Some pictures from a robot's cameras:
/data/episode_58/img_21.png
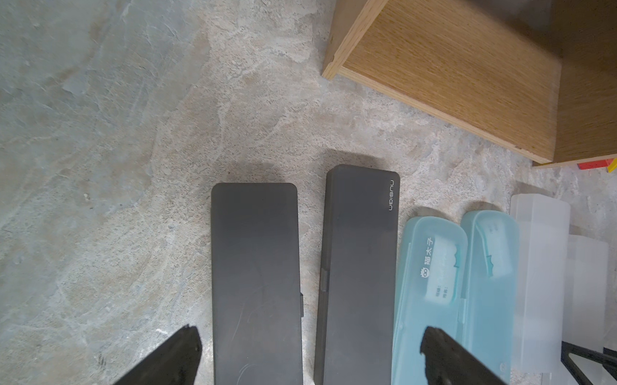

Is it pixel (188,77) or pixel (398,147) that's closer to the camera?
pixel (188,77)
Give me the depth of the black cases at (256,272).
18.9 cm
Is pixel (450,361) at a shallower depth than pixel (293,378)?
yes
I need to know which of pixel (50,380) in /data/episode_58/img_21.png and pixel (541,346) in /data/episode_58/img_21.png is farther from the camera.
pixel (541,346) in /data/episode_58/img_21.png
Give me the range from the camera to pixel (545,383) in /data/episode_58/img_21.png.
30.2 cm
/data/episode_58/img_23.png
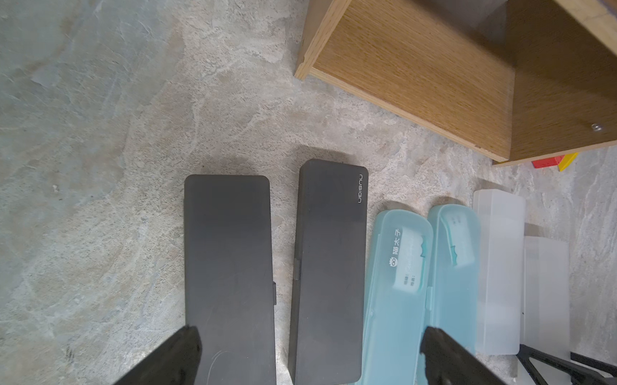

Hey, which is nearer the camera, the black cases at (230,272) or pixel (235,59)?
the black cases at (230,272)
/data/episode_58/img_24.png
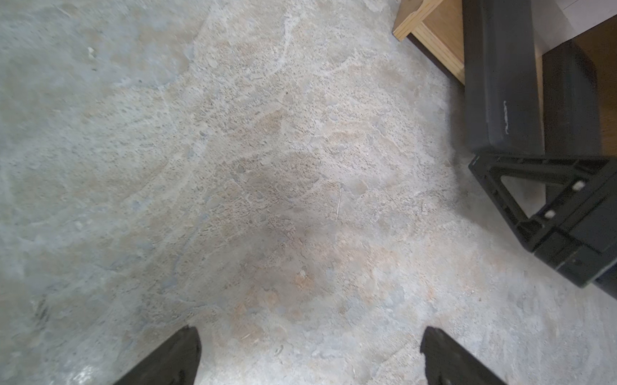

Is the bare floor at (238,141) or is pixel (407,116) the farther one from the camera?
pixel (407,116)
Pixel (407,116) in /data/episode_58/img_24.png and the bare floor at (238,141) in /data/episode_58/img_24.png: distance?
14.8 cm
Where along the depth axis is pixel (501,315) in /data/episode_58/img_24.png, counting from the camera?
22.3 cm
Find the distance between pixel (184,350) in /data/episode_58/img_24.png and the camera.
8.1 cm
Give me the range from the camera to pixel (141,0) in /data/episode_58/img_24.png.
13.6 cm
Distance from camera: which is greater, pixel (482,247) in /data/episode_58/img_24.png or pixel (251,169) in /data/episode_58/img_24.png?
pixel (482,247) in /data/episode_58/img_24.png
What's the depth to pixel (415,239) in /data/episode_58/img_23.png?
26.8 cm
